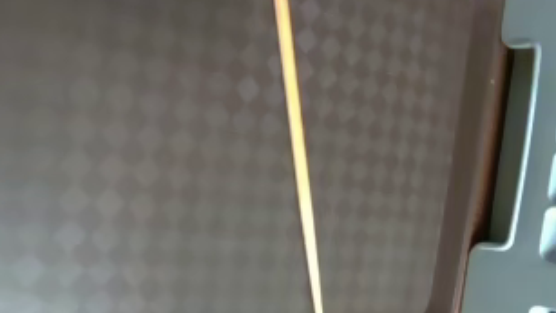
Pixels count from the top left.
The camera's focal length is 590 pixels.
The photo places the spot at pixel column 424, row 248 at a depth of 41.8 cm.
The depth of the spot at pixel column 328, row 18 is 36.6 cm.
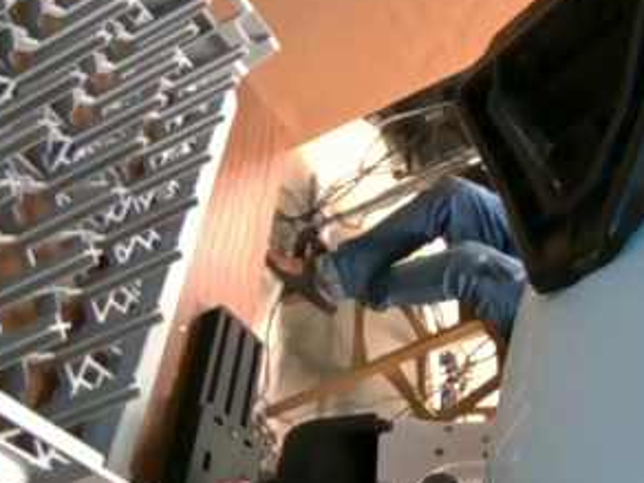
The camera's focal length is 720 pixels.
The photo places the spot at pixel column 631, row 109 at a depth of 10.6 cm.
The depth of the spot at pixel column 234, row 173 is 76.1 cm.
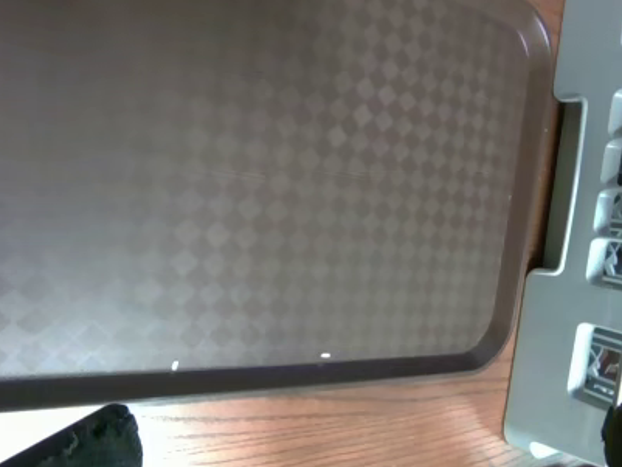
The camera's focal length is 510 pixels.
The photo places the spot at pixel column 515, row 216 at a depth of 41.4 cm.
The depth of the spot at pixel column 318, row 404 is 35.2 cm.
